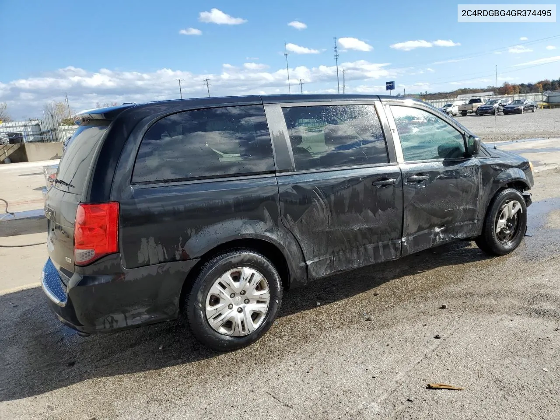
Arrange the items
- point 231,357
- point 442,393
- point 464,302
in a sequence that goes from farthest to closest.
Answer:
1. point 464,302
2. point 231,357
3. point 442,393

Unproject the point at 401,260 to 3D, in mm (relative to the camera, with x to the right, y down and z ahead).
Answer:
(1432, 589, 5383)

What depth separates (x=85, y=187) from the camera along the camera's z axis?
300cm

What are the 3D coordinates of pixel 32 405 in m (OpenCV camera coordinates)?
(-1.58, 1.25, 2.92)

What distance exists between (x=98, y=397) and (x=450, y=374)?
7.53 feet

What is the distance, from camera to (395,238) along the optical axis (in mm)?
4188

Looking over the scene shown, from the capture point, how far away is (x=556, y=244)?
18.2 ft

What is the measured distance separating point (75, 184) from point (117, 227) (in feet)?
1.73

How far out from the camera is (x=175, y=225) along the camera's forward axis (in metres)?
3.10

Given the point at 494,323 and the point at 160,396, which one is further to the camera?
the point at 494,323

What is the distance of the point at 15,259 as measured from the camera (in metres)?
6.27

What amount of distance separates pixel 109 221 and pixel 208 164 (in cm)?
79

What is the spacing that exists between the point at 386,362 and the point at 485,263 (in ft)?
8.10

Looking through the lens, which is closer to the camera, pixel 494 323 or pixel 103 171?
pixel 103 171

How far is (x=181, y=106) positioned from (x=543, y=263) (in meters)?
4.14

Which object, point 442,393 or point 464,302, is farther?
point 464,302

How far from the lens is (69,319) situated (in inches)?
120

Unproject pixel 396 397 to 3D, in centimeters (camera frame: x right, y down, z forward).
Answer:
(71, 114, 278)

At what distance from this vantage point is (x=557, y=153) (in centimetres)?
1448

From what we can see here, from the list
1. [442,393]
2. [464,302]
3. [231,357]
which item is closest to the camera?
[442,393]

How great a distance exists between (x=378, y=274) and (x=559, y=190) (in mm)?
6057

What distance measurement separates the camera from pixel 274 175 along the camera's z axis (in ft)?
11.6

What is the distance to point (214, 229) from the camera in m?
3.23
